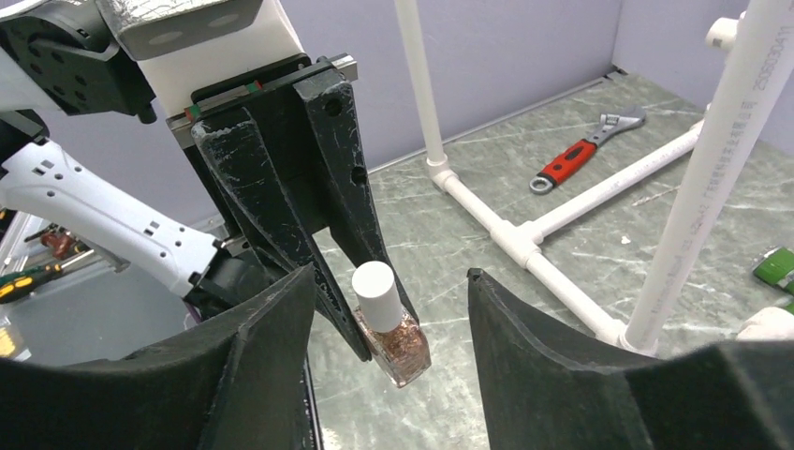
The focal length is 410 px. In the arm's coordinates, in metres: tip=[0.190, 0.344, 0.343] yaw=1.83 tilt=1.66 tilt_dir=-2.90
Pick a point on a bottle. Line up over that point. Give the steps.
Bottle: at (387, 322)
Spot straight below the gripper: (392, 283)
Error right in the image ≈ -0.006 m
Error up in the image ≈ -0.006 m
Image right, in the arm's axes = (cos(yaw), sin(yaw)) = (cos(1.83), sin(1.83)) = (-0.256, 0.967)
Image up, in the arm's axes = (-sin(yaw), cos(yaw)) = (-0.967, -0.256)
Move = error right × image right + error up × image up = -0.006 × (-0.256, 0.967) + (-0.006) × (-0.967, -0.256) = (0.007, -0.004) m
Target = tip + move = (0.190, 0.344) + (0.007, -0.004) = (0.197, 0.340) m
Length of the move = √(0.007² + (-0.004)²) = 0.008 m
Lined up before the move (within 0.02 m)? 0.008 < 0.02, so yes
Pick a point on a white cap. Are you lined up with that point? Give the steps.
White cap: at (373, 276)
Spot straight below the gripper: (392, 283)
Error right in the image ≈ -0.006 m
Error up in the image ≈ 0.001 m
Image right, in the arm's axes = (cos(yaw), sin(yaw)) = (cos(1.83), sin(1.83)) = (-0.256, 0.967)
Image up, in the arm's axes = (-sin(yaw), cos(yaw)) = (-0.967, -0.256)
Move = error right × image right + error up × image up = -0.006 × (-0.256, 0.967) + 0.001 × (-0.967, -0.256) = (0.001, -0.006) m
Target = tip + move = (0.190, 0.344) + (0.001, -0.006) = (0.191, 0.338) m
Length of the move = √(0.001² + (-0.006)²) = 0.006 m
Lined up (within 0.02 m)? 0.006 < 0.02, so yes
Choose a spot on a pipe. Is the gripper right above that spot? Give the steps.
Pipe: at (759, 65)
Spot straight below the gripper: (392, 283)
Error right in the image ≈ 0.172 m
Error up in the image ≈ 0.088 m
Image right, in the arm's axes = (cos(yaw), sin(yaw)) = (cos(1.83), sin(1.83)) = (-0.256, 0.967)
Image up, in the arm's axes = (-sin(yaw), cos(yaw)) = (-0.967, -0.256)
Move = error right × image right + error up × image up = 0.172 × (-0.256, 0.967) + 0.088 × (-0.967, -0.256) = (-0.129, 0.144) m
Target = tip + move = (0.190, 0.344) + (-0.129, 0.144) = (0.061, 0.488) m
Length of the move = √((-0.129)² + 0.144²) = 0.193 m
Lined up (within 0.02 m)? 0.193 ≥ 0.02, so no
